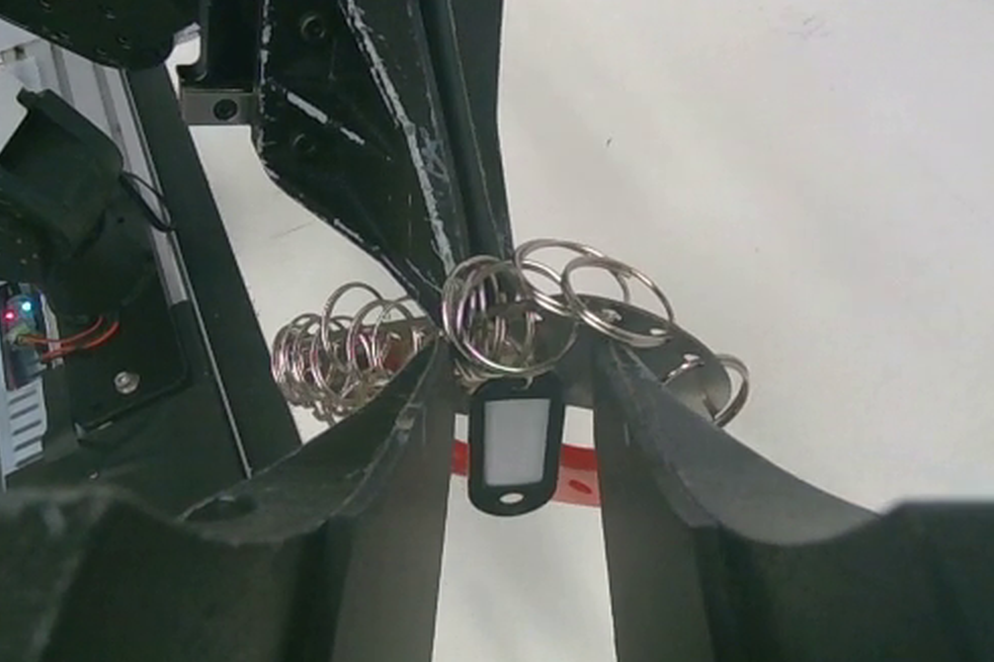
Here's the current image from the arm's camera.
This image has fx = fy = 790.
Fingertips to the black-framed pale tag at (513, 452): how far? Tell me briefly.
roughly 3.1 cm
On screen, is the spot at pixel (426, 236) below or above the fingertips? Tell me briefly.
The spot at pixel (426, 236) appears above the fingertips in the camera image.
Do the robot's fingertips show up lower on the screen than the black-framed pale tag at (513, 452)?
no
